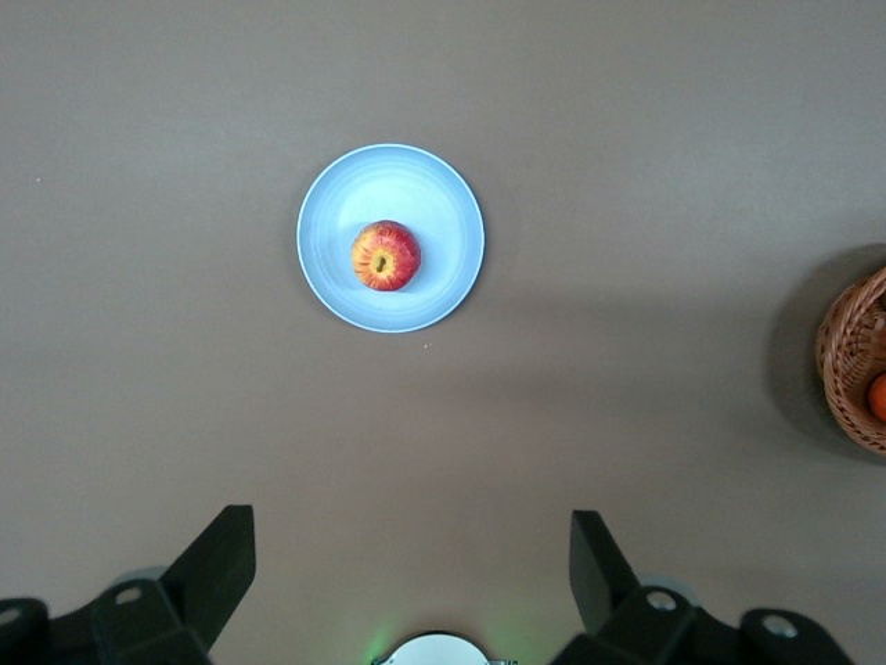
distance from the apple at pixel (x=388, y=255) to the light blue plate at pixel (x=445, y=208) in inches? Answer in a sentence.
Answer:
The distance separating the apple at pixel (x=388, y=255) and the light blue plate at pixel (x=445, y=208) is roughly 3.7 inches.
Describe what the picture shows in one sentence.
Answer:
A red and yellow apple sits on a light blue plate on a plain greyish surface, with a brown basket partly in view at the right and black gripper parts along the bottom.
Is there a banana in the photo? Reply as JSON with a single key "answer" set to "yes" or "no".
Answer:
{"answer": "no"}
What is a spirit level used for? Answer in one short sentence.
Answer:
It is used to check whether a surface is perfectly horizontal or vertical.
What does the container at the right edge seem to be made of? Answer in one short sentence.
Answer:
It seems to be made of woven wicker.
I'm about to grab the light blue plate at pixel (x=445, y=208). How wide is it in inches? Answer in a sentence.
Answer:
The light blue plate at pixel (x=445, y=208) measures 7.9 inches across.
